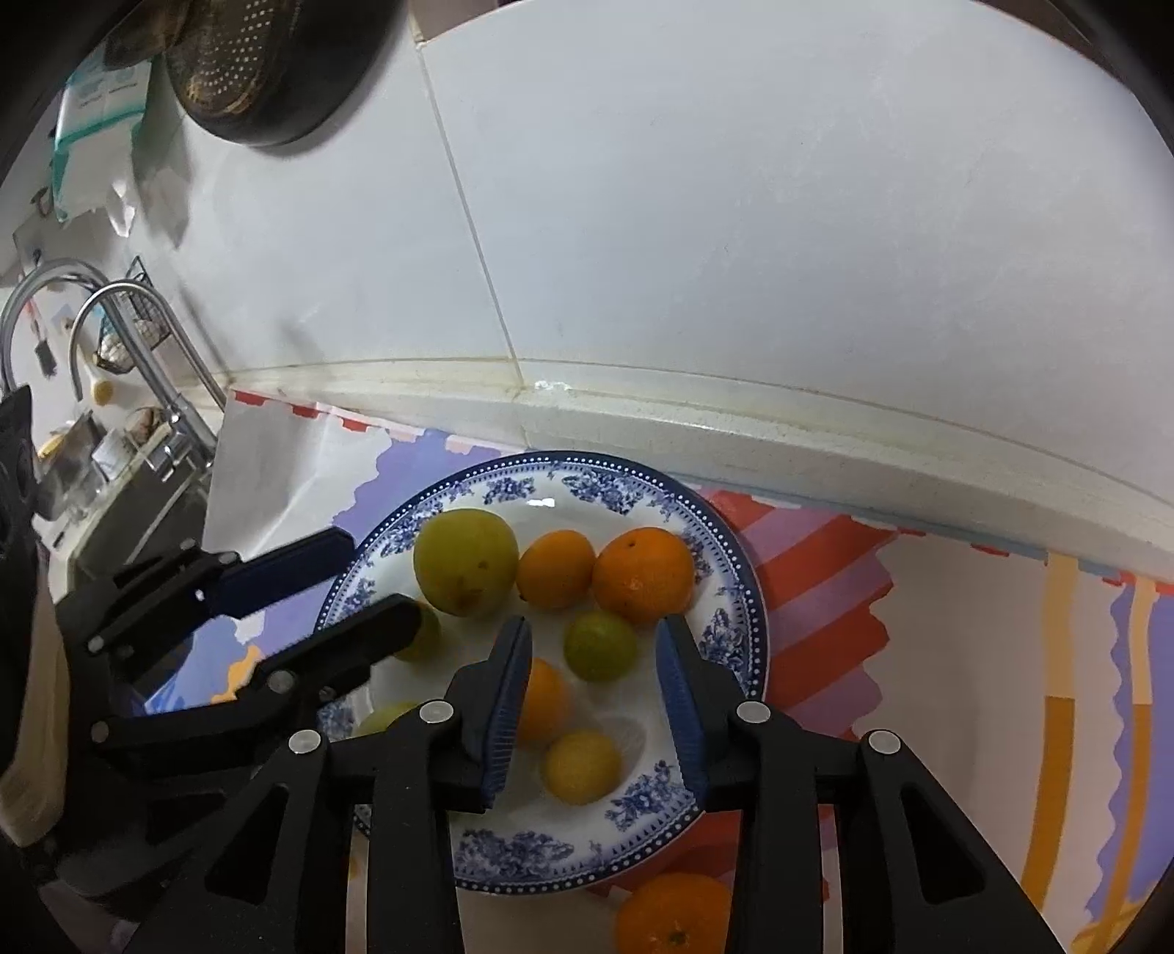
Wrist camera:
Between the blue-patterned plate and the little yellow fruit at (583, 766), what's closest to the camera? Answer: The little yellow fruit
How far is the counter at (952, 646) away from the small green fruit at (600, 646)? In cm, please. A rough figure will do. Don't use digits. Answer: Sixteen centimetres
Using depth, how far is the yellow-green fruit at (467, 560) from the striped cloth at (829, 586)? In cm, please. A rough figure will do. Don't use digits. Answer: Sixteen centimetres
